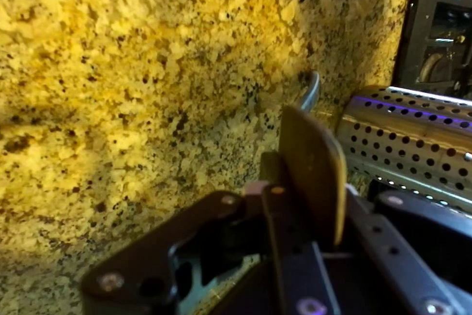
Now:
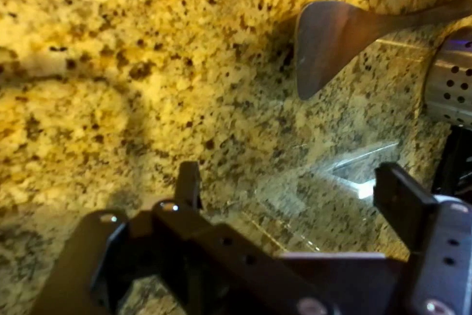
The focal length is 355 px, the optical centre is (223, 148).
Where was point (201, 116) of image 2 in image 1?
[89, 181]
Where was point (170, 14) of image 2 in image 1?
[46, 92]
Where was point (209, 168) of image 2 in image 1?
[102, 229]
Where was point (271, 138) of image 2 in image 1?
[171, 197]
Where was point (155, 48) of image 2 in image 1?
[32, 122]
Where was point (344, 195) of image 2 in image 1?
hidden
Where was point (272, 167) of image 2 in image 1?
hidden
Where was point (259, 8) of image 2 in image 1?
[144, 82]
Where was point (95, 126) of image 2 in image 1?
out of view
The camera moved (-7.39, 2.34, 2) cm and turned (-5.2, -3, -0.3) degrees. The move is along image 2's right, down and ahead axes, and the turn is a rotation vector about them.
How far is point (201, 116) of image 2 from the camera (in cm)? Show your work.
Same point in image 1: (89, 181)
Lens distortion: small
Without the rotation = (89, 181) rotated by (5.2, 3, 0.3) degrees = (110, 148)
Parallax in x = 110 - 201 = -91 px
Pixels from centre = 110 - 223 = -113 px
Depth = (focal length × move right - pixels from centre × move ahead) / parallax = (355 × (-7.39) - (-113) × 2) / (-91) = (-2623.45 - (-226)) / (-91) = -2397.45 / (-91) = 26.3 cm
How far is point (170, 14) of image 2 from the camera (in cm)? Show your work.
Same point in image 1: (46, 92)
Lens distortion: small
Without the rotation = (46, 92) rotated by (5.2, 3, 0.3) degrees = (66, 59)
Parallax in x = 66 - 170 = -104 px
Pixels from centre = 66 - 223 = -157 px
Depth = (focal length × move right - pixels from centre × move ahead) / parallax = (355 × (-7.39) - (-157) × 2) / (-104) = (-2623.45 - (-314)) / (-104) = -2309.45 / (-104) = 22.2 cm
